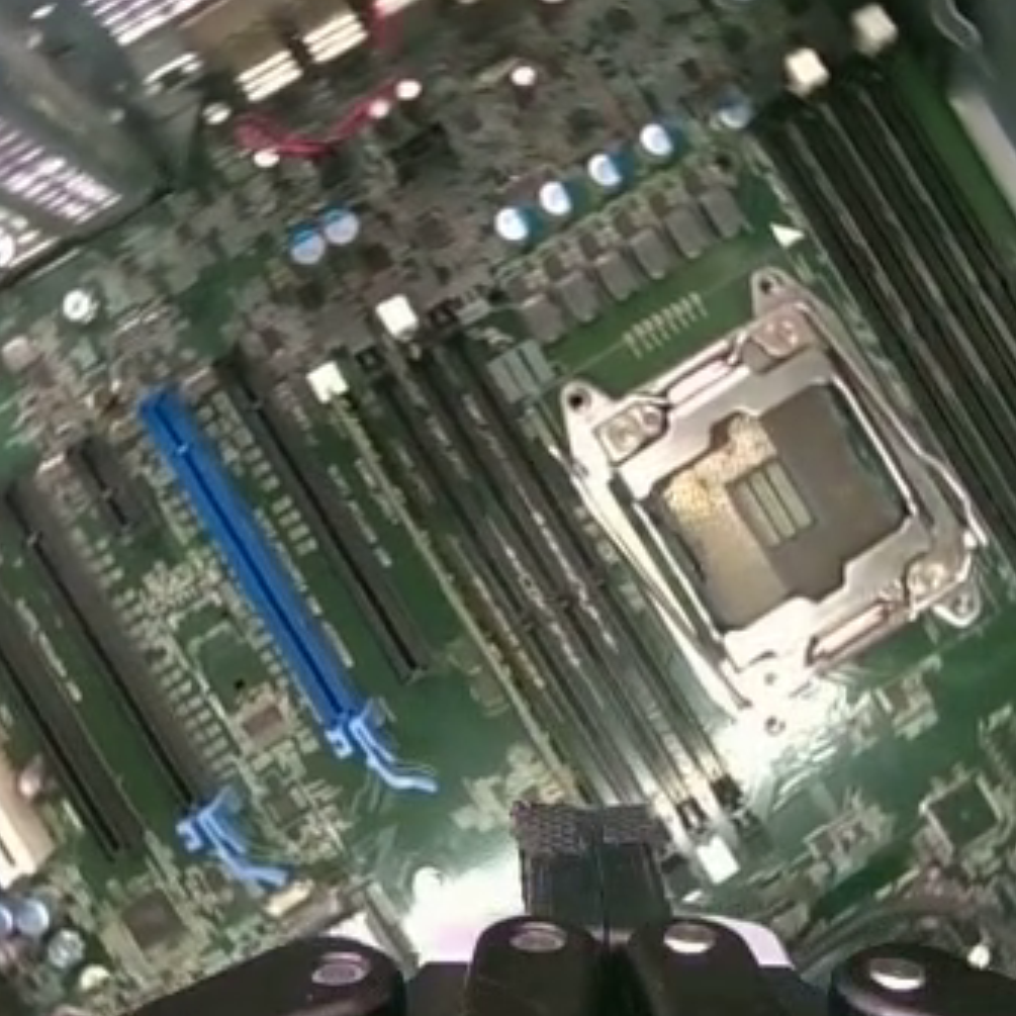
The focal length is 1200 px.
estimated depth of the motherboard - 0.290m
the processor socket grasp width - 0.076m
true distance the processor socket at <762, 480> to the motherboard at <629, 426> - 0.037m
